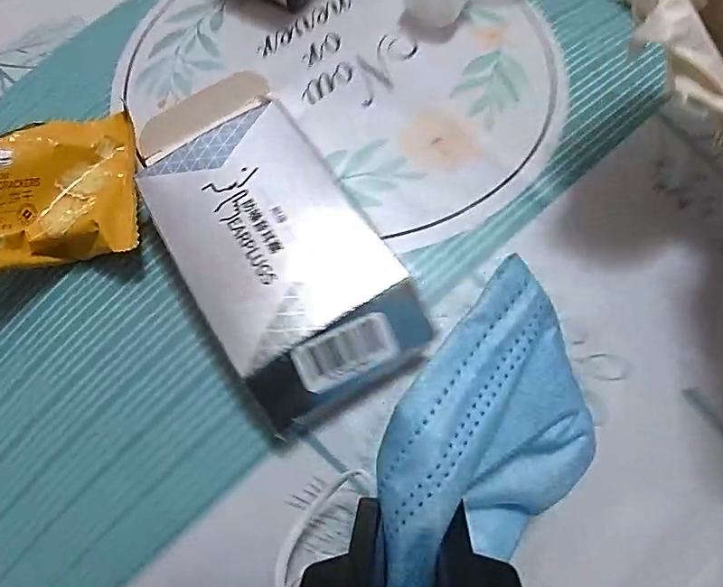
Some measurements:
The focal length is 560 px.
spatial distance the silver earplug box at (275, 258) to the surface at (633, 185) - 0.155 meters
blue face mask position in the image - (487, 385)
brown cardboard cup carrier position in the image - can't see any brown cardboard cup carrier
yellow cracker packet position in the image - (44, 204)
